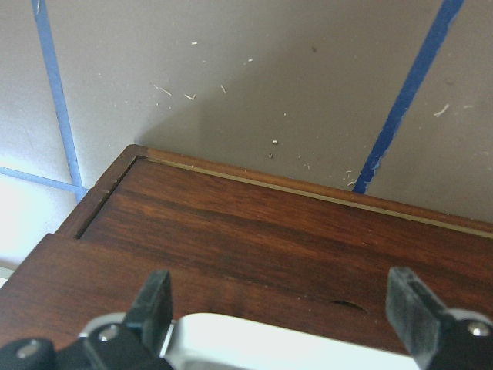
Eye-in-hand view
Approach-axis distance from fingertips to the white bar handle at pixel [255, 339], please. (in mm) Just the number.
Answer: 11
What move in the plane perpendicular to the gripper's axis makes the tool tip face the white bar handle at pixel [255, 339] head-on? (in mm) Just the number. Use signs: + is right and up.
Answer: -10, -42
